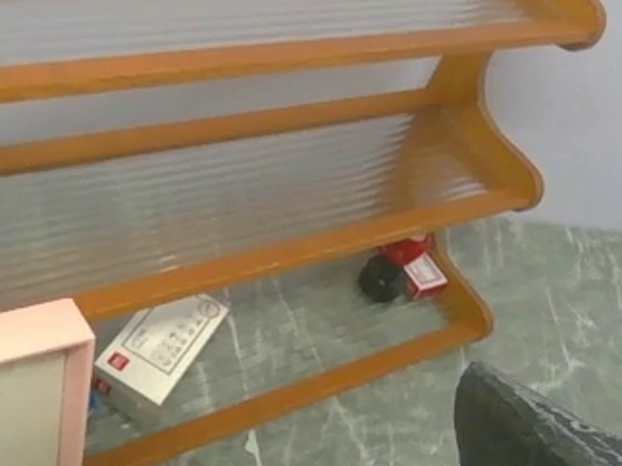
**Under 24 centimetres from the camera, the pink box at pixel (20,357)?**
No.

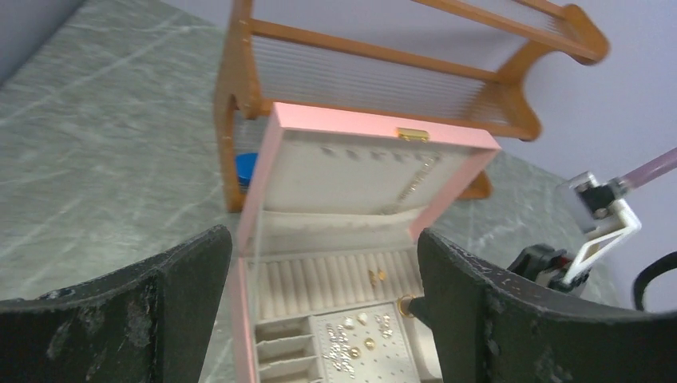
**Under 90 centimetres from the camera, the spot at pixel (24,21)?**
Yes.

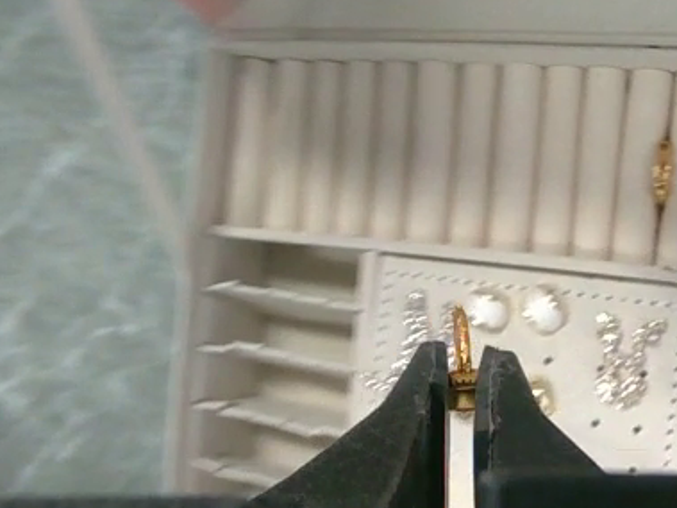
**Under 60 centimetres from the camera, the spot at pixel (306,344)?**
Yes.

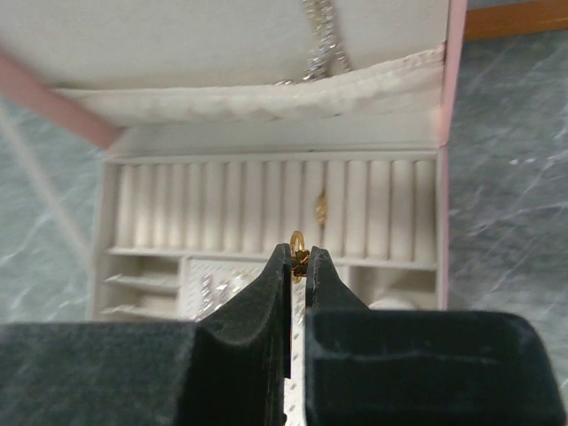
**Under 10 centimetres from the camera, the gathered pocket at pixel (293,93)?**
No.

